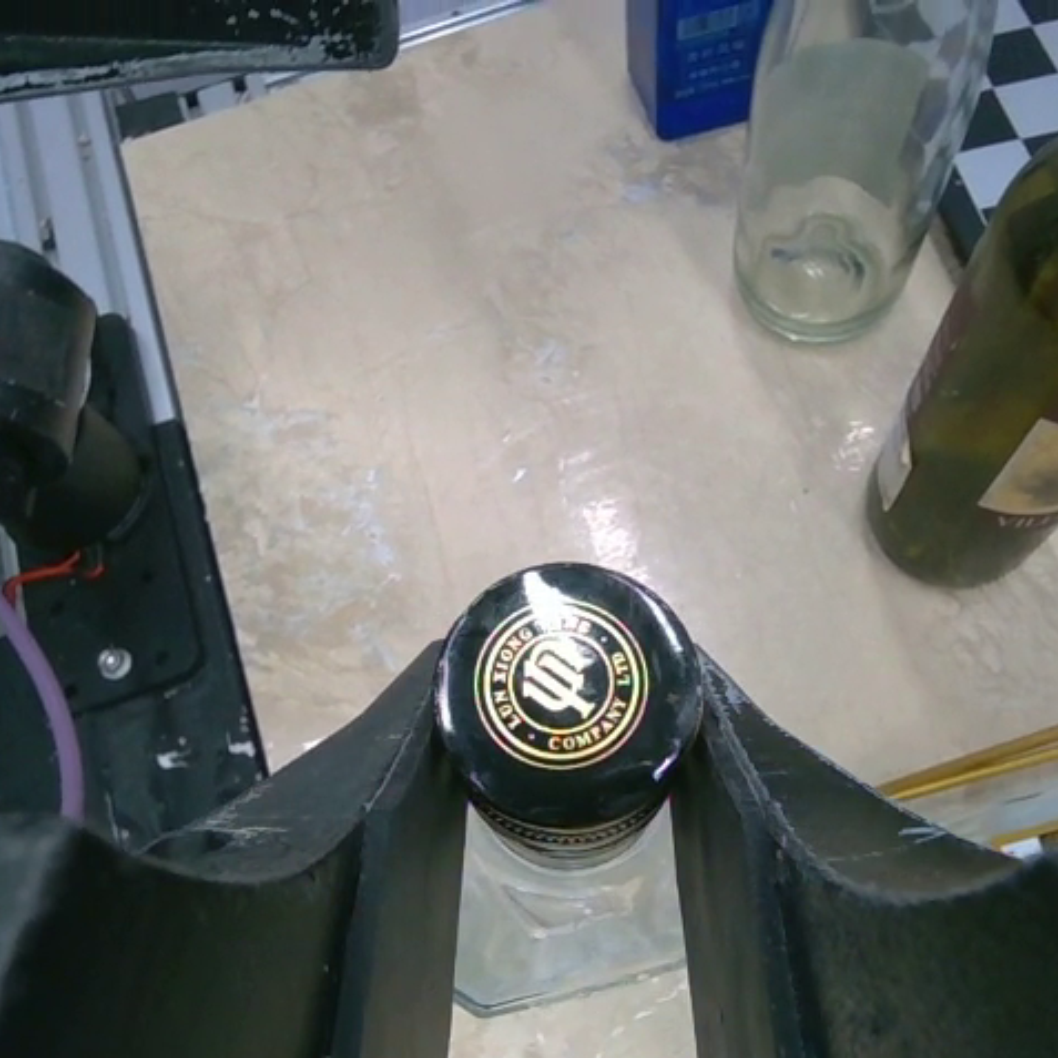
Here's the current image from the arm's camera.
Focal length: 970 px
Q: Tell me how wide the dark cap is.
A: 0.028 metres
